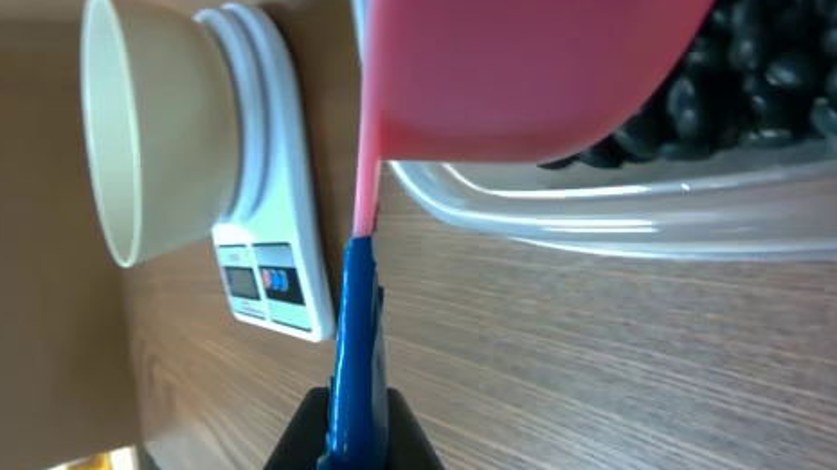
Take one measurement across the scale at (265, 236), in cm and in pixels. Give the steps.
Real size ~ 21.1 cm
Opposite edges: (230, 4), (281, 331)
Size in the image = sqrt((281 - 230)**2 + (331 - 4)**2) = 331 px
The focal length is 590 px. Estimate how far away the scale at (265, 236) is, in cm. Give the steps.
Depth = focal length * real size / size in the image = 590 * 21.1 / 331 = 37.6 cm
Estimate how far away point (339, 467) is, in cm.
6.8
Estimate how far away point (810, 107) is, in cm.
10.7
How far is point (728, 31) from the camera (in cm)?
11.9
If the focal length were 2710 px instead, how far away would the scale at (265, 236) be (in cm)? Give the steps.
Depth = focal length * real size / size in the image = 2710 * 21.1 / 331 = 172.8 cm
